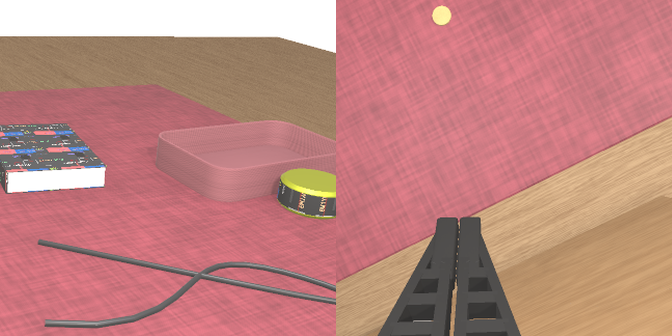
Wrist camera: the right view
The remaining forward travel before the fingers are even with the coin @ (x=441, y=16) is 0.253 meters.
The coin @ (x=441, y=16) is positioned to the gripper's left.
